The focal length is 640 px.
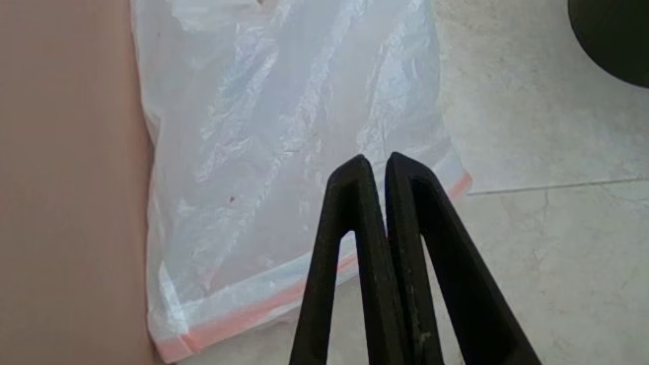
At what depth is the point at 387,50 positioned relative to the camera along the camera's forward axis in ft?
1.959

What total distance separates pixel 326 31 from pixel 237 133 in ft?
0.418

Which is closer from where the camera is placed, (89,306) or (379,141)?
(89,306)

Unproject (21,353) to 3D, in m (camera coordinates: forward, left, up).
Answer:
(0.354, 0.169, -0.095)

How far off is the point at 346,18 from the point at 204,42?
0.133 metres

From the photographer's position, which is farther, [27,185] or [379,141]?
[379,141]

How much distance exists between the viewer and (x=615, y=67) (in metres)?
0.739

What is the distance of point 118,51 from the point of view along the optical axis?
567mm

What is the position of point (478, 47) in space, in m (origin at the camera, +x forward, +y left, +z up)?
(0.757, -0.180, 0.156)

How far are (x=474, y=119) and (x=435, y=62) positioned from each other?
137mm

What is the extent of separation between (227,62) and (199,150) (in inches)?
3.24

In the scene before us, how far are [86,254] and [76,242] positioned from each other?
1.6cm

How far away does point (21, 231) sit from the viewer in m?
0.367

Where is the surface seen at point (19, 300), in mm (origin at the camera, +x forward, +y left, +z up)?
(358, 171, -66)

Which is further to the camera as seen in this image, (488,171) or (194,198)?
(488,171)

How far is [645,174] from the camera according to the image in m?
0.714

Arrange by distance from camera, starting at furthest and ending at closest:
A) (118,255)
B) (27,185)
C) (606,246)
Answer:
(606,246) → (118,255) → (27,185)

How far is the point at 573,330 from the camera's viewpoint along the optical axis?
2.193 feet

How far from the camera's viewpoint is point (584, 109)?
2.416 ft

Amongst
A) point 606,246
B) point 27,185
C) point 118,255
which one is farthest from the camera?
point 606,246

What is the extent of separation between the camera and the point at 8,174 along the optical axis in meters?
0.357

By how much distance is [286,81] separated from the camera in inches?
23.24

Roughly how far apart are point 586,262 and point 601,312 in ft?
0.176
